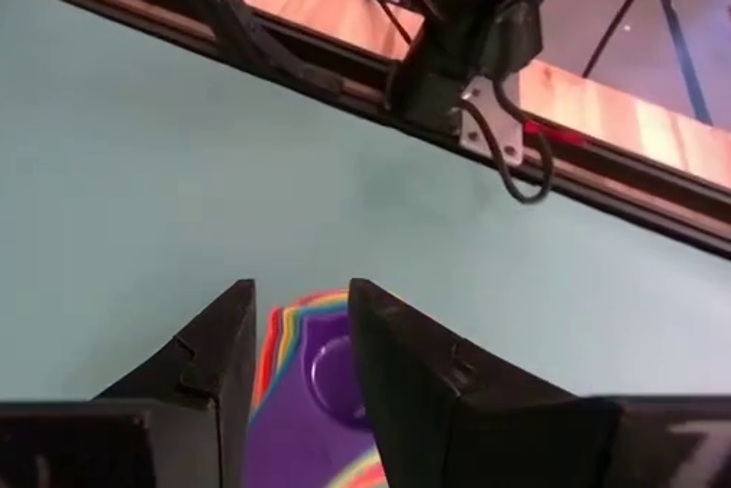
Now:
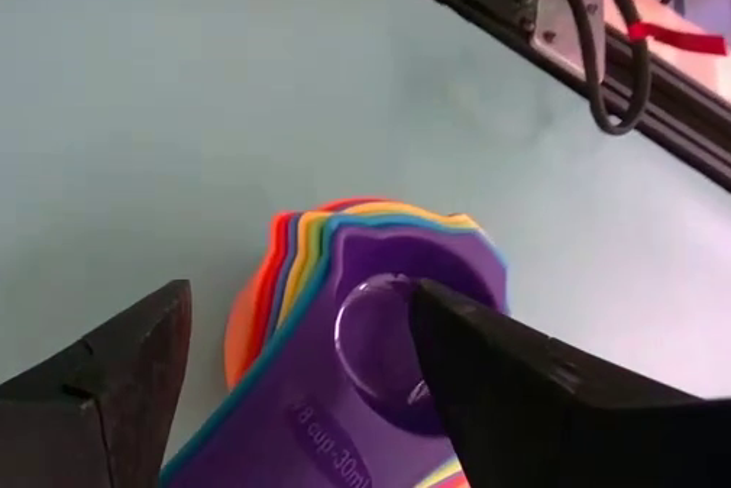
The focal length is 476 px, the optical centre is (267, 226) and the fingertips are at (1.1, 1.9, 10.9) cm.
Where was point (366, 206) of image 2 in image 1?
[321, 299]
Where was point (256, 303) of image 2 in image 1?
[263, 365]
